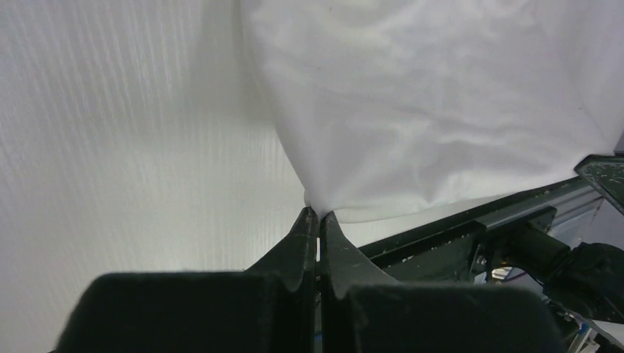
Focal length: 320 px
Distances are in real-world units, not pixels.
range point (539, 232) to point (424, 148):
36.1 centimetres
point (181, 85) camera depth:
17.6 centimetres
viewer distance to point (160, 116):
17.8 centimetres
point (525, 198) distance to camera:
47.2 centimetres
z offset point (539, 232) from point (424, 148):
24.4 centimetres
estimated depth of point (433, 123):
21.9 centimetres
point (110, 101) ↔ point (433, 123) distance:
19.5 centimetres
